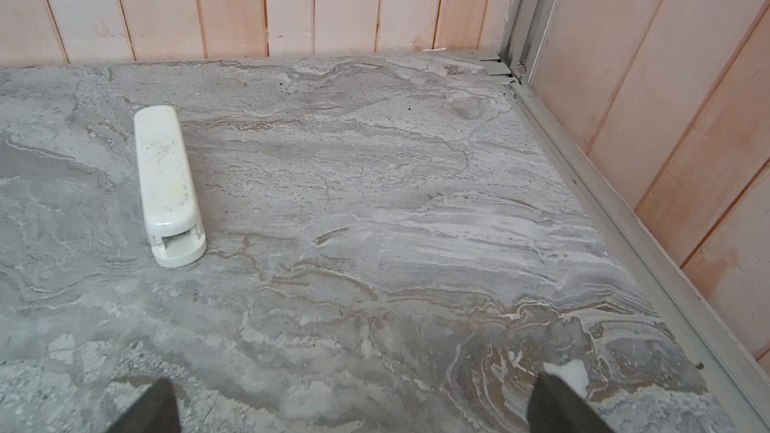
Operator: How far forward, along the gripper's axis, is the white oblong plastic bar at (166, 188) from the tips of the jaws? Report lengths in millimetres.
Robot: 158 mm
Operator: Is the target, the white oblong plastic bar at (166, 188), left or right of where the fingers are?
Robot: Left
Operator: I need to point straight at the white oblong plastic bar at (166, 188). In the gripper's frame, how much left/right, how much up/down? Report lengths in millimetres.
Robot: 115 mm left, 45 mm down
